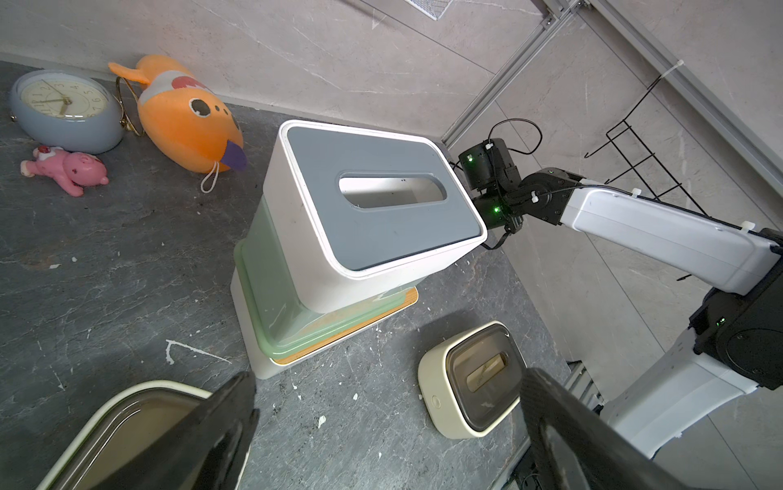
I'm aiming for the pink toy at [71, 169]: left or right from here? Left, as far as I can tell.
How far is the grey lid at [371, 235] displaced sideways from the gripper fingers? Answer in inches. Maybe 0.5 in left.
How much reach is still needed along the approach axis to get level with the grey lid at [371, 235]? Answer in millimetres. Approx. 104 mm.
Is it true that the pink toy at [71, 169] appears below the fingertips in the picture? No.
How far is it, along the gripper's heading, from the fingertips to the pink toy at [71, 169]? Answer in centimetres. 23.7 cm along the approach axis.
